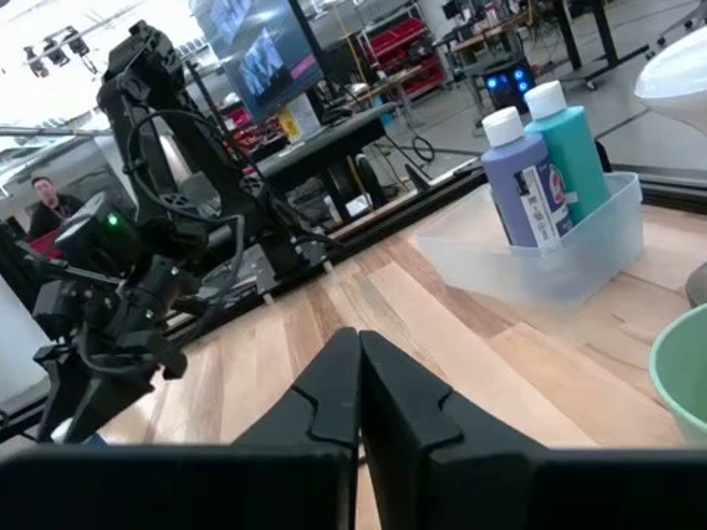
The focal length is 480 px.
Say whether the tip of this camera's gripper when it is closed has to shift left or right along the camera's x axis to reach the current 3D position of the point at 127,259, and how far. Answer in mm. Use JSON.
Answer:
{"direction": "left", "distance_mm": 228}

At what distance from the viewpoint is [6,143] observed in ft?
12.407

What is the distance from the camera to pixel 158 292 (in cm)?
46.6

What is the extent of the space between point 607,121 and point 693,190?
352.6cm

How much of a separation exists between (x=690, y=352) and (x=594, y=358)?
0.543ft

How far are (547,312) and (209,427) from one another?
1.145 ft

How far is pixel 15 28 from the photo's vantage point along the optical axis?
370.2 cm

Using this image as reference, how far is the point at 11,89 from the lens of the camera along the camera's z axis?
3.742m

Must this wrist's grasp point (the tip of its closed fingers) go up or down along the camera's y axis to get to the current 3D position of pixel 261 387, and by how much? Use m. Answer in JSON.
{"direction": "down", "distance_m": 0.117}

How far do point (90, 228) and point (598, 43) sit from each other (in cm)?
555.0

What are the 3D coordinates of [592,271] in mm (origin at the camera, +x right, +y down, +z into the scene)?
(193, 5, 403)

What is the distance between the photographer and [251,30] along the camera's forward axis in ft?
3.774

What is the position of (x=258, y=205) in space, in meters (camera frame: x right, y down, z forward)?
(-0.141, -0.088, 0.693)

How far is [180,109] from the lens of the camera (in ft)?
2.026

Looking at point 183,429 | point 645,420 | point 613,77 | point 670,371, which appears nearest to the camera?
point 670,371

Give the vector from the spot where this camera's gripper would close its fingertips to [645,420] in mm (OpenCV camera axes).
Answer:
(167, 71, 179)

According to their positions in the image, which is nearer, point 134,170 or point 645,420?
point 645,420

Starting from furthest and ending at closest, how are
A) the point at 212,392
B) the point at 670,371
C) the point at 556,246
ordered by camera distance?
1. the point at 212,392
2. the point at 556,246
3. the point at 670,371

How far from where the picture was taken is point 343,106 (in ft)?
4.598

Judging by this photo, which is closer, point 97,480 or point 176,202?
point 97,480

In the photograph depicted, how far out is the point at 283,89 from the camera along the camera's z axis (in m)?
1.181

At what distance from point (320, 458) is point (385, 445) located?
0.047 m

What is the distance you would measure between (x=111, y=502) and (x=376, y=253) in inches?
27.47

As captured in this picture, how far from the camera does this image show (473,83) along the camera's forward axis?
16.705ft

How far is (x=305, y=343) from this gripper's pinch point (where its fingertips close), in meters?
0.468

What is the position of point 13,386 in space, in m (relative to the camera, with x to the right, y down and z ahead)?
(-2.812, 1.008, 3.681)

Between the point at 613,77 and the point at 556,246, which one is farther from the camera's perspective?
the point at 613,77
